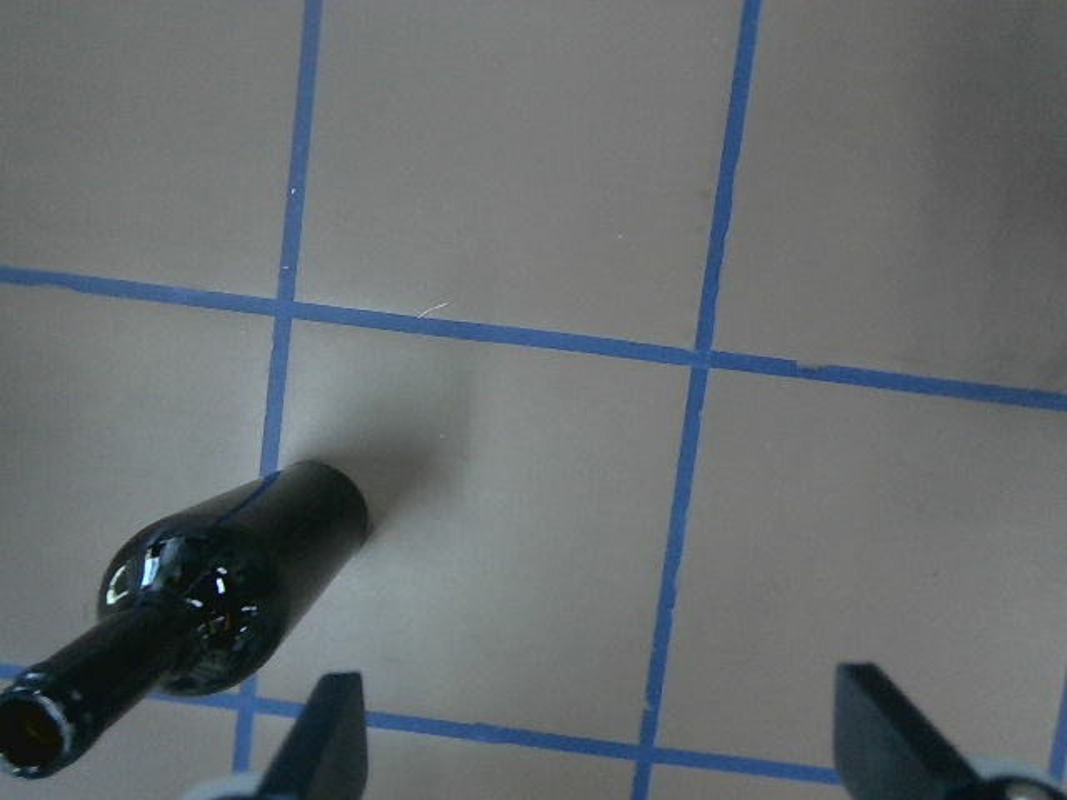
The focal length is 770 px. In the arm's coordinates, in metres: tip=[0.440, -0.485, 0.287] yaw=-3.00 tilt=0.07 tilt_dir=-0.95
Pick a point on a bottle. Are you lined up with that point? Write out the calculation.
Bottle: at (209, 587)
Going straight down, the gripper lands at: (577, 486)
Gap right in the image ≈ -0.140 m
Gap up in the image ≈ -0.012 m
Image right, in the arm's axes = (cos(yaw), sin(yaw)) = (cos(-3.00), sin(-3.00)) = (-0.990, -0.141)
Image up, in the arm's axes = (-sin(yaw), cos(yaw)) = (0.141, -0.990)
Move = gap right * image right + gap up * image up = -0.140 * (-0.990, -0.141) + (-0.012) * (0.141, -0.990) = (0.137, 0.032) m
Target = tip + move = (0.440, -0.485) + (0.137, 0.032) = (0.577, -0.453) m
Length of the move = sqrt(0.137^2 + 0.032^2) = 0.141 m
Lined up (within 0.02 m)? 0.141 >= 0.02, so no
